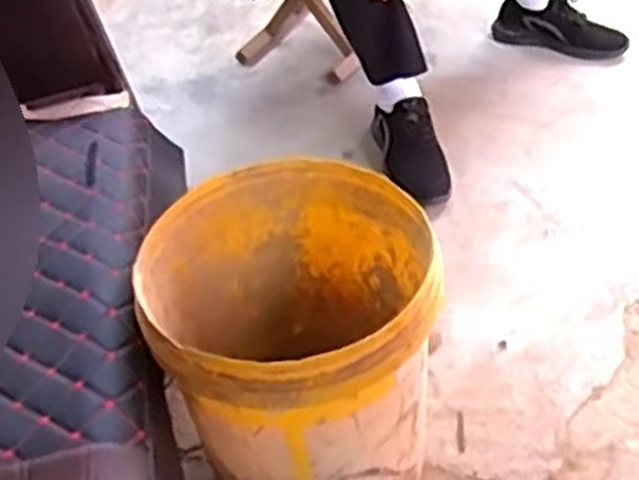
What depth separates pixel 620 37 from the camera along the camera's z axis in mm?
1699

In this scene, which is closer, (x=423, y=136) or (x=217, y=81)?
(x=423, y=136)

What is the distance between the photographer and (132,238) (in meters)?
0.967

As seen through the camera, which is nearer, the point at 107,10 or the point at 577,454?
the point at 577,454

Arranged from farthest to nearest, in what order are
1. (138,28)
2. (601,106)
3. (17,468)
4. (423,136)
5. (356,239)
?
1. (138,28)
2. (601,106)
3. (423,136)
4. (356,239)
5. (17,468)

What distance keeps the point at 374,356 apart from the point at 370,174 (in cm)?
25.4

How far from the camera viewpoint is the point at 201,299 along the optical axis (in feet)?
3.439

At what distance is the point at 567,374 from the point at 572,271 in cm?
20.6

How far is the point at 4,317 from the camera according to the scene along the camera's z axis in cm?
165.3

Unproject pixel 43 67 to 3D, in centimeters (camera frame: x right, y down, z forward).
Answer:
(-37.8, -23.7, 120.1)

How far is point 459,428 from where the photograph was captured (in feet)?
3.623

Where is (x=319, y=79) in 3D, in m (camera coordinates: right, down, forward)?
(0.001, -0.328, 1.751)

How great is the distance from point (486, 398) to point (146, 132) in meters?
0.583

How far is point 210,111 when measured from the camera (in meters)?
1.726

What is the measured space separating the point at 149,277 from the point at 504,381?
0.526 meters

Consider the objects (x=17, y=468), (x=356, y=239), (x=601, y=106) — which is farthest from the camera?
(x=601, y=106)

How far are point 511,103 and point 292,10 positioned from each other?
1.794 feet

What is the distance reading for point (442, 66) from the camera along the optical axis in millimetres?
1724

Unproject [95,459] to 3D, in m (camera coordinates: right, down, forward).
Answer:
(-0.193, 0.190, 0.749)

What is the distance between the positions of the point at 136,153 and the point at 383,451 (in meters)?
0.488

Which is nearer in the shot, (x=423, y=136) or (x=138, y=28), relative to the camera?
(x=423, y=136)

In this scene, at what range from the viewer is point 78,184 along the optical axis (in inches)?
41.13

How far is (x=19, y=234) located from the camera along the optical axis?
1587 mm
